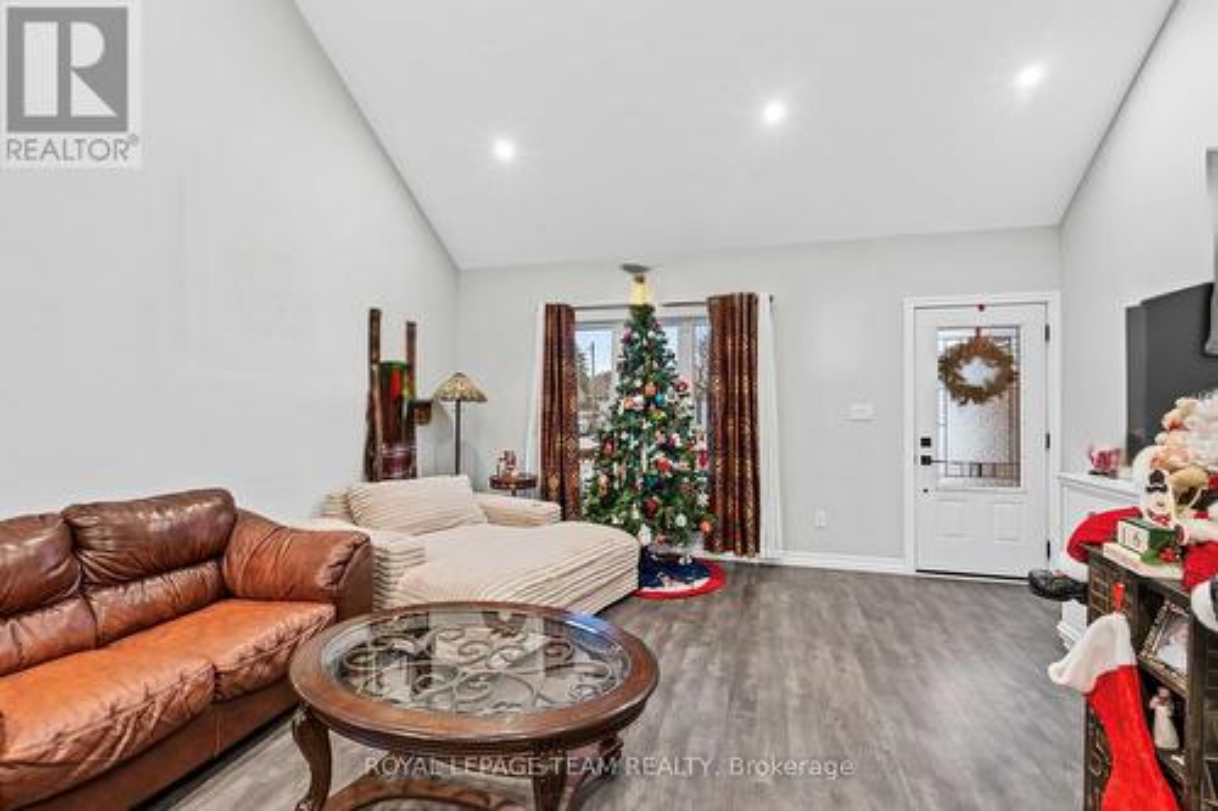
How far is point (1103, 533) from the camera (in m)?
1.61
